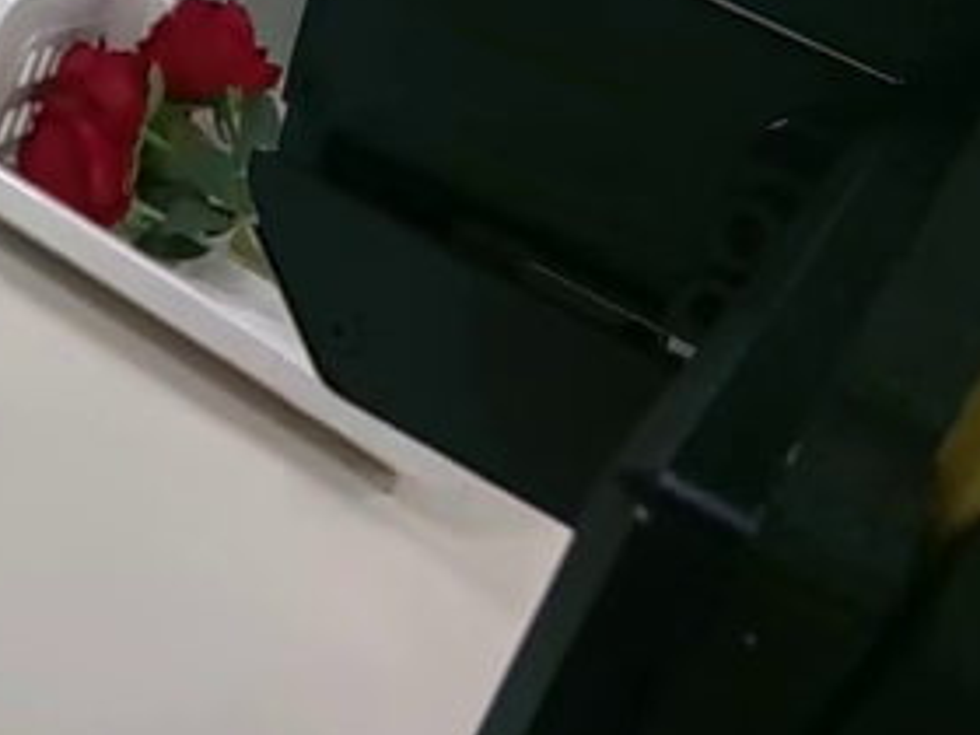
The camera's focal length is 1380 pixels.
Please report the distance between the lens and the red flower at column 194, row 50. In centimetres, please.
84.5 centimetres
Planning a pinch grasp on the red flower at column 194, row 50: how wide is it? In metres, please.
0.062 metres
